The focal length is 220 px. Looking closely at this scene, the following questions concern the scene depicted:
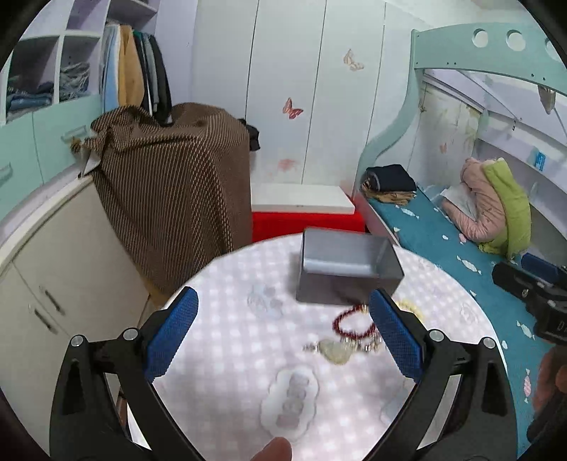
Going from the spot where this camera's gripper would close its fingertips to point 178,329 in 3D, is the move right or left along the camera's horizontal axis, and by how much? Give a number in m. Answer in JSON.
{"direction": "left", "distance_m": 0.048}

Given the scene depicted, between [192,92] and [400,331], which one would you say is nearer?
[400,331]

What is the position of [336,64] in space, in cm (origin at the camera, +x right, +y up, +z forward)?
(31.3, 97.3, 99.7)

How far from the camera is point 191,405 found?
159 millimetres

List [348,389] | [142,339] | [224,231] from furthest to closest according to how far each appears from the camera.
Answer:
[224,231] > [348,389] > [142,339]

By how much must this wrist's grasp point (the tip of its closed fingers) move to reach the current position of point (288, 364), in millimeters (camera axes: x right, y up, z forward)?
(6, -124, 87)

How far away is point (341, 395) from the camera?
0.18 meters

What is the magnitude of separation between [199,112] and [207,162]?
0.54 meters

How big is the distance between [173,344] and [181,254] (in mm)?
711

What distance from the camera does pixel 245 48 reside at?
914mm

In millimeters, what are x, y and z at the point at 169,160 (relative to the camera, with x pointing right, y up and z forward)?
(-329, 196, 548)

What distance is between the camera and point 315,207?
1.20m

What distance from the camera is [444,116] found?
114.4cm

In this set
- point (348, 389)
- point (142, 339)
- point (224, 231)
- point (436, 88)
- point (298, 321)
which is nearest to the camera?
point (142, 339)

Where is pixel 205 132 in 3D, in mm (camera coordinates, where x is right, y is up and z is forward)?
(-236, 285, 578)

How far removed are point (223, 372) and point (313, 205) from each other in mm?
1066

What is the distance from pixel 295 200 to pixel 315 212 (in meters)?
0.13

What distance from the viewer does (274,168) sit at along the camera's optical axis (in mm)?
1373

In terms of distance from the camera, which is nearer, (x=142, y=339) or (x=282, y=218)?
(x=142, y=339)

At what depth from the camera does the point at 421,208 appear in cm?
121.6

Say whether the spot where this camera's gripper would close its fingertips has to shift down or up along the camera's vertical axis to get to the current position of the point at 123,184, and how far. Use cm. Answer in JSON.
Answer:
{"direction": "up", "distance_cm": 18.2}

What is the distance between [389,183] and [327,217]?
45.0 cm

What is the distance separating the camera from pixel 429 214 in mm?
1159

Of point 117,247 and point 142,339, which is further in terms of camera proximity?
point 117,247

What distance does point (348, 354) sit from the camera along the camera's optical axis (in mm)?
229

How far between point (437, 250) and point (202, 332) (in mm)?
1060

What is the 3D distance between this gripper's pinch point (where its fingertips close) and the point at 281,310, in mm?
172
